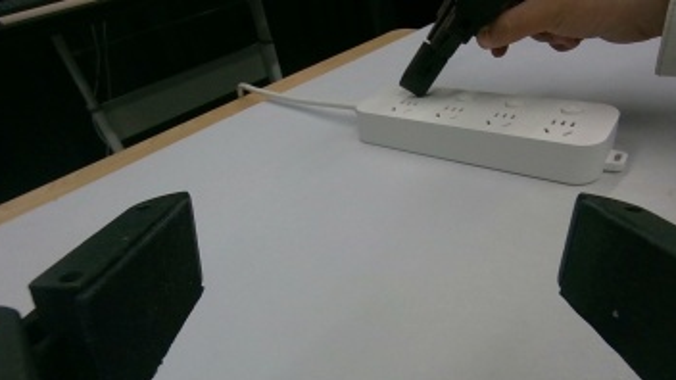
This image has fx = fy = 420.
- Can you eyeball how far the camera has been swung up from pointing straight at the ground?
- 58°
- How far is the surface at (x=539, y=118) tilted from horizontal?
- 1°
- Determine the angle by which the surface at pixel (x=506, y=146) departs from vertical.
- 2°
